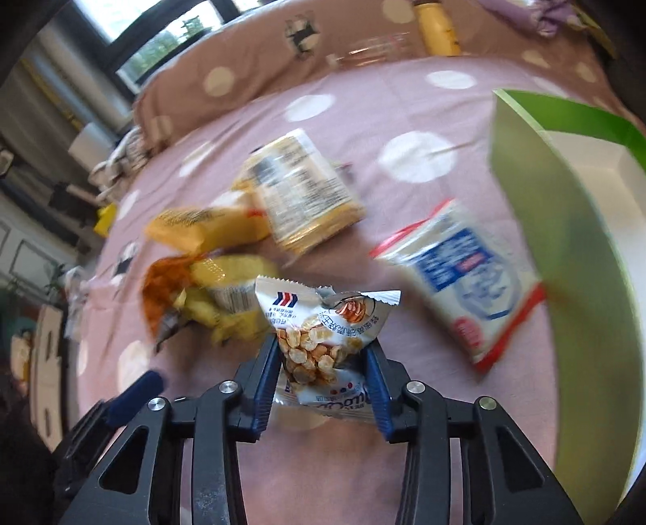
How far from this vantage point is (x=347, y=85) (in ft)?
0.936

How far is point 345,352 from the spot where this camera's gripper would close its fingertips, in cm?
3.3

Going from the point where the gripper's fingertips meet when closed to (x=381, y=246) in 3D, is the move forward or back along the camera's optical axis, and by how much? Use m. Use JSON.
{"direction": "forward", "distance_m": 0.025}

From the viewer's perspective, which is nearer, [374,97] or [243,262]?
[243,262]

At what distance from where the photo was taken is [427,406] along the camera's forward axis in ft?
0.216

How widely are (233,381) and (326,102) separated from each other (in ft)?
1.107

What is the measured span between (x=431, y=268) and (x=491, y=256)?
0.040 metres

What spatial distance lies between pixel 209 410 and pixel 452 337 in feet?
0.404

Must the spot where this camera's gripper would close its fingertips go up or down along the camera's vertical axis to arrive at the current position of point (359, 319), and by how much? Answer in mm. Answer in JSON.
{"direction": "up", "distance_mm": 19}

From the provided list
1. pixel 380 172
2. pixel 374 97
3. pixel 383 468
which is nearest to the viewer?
pixel 383 468

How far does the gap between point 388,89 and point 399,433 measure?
0.349 metres

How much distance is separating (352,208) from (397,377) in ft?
0.337

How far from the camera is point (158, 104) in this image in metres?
0.389

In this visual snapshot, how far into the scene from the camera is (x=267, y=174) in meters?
0.177

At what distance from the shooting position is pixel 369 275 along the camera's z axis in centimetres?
15.7

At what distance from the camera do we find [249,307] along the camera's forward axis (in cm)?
14.4

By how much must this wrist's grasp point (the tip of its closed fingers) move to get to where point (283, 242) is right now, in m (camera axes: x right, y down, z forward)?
(-0.025, -0.058, 0.026)

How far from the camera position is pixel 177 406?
0.220 ft

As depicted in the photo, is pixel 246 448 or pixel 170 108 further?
pixel 170 108

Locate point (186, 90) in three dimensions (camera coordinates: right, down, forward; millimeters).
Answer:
(-301, -416, 378)

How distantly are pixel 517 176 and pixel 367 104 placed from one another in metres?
0.206

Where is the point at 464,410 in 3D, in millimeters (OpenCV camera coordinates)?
(49, 46, 66)

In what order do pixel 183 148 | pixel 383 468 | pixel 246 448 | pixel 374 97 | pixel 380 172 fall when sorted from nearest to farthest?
pixel 383 468, pixel 246 448, pixel 380 172, pixel 374 97, pixel 183 148

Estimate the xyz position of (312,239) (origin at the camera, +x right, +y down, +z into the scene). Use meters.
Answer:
(-0.006, -0.023, 0.155)

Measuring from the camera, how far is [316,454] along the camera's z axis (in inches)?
4.63

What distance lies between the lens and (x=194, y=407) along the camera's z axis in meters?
0.068

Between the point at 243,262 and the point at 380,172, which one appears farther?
the point at 380,172
